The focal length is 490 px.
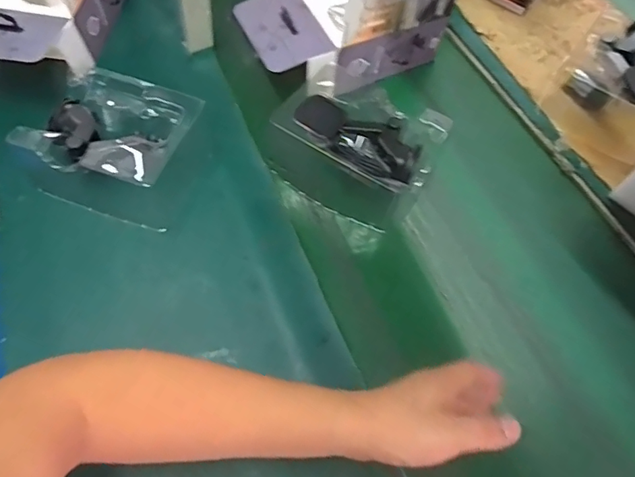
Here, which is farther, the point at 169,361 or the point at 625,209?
the point at 625,209

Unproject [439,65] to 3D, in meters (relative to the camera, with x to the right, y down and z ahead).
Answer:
(0.196, -0.287, 0.795)

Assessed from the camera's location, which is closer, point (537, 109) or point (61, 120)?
point (61, 120)

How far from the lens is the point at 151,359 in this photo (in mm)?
385

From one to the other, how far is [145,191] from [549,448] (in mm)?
540

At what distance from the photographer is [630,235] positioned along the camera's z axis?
682 mm

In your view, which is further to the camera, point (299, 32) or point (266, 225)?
point (299, 32)

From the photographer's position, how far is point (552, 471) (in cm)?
55.5

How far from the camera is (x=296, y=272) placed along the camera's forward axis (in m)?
0.594

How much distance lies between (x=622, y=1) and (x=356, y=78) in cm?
133.5

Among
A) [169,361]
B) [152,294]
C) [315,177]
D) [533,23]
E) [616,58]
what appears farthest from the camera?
[533,23]

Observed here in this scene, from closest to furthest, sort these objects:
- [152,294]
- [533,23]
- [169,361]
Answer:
[169,361], [152,294], [533,23]

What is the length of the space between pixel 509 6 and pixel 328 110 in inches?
19.60

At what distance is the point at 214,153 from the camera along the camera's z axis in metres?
0.631

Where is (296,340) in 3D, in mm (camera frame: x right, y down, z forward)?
(-26, 109, 551)

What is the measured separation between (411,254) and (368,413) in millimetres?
250

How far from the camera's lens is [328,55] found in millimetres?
678

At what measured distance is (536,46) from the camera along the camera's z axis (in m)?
0.845

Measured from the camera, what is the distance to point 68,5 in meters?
0.638

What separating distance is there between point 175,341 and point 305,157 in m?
0.281

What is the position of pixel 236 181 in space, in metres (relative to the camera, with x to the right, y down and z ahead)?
(-0.107, -0.077, 0.626)

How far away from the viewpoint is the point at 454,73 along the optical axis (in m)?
0.786

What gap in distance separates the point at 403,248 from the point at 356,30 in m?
0.308
